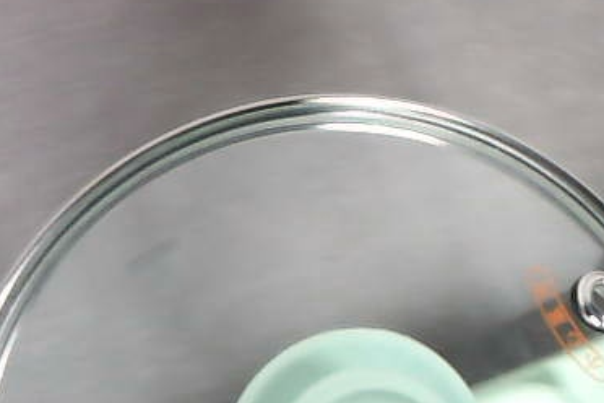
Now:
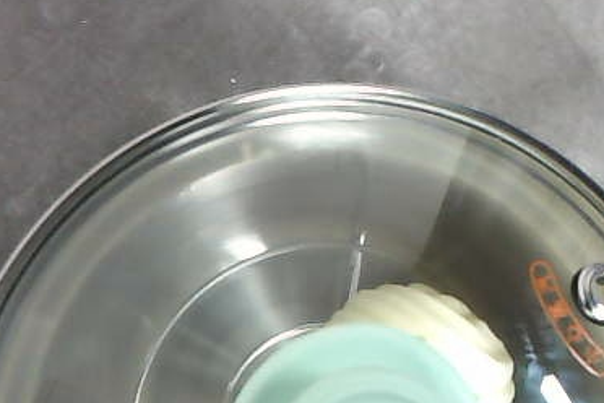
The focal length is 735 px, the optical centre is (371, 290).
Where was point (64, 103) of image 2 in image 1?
out of view
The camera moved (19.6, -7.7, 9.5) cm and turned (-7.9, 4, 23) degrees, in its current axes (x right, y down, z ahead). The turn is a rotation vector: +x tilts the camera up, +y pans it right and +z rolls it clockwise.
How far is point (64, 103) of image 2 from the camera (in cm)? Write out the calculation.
Match in image 1: out of view, so can't triangulate
Estimated depth ≈ 29.6 cm
